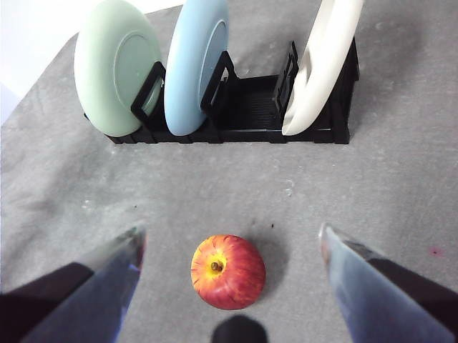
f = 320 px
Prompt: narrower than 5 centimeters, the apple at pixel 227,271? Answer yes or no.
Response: No

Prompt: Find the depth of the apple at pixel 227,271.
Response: The depth is 11.6 inches.

